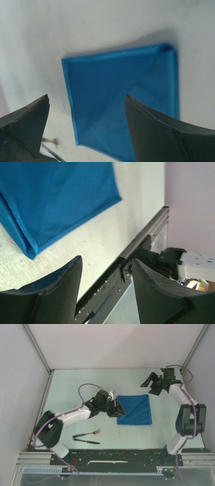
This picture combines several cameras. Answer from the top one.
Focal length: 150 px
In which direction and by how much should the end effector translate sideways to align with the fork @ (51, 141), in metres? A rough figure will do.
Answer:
left: 0.13 m
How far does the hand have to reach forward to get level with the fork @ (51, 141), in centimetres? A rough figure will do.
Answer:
8 cm
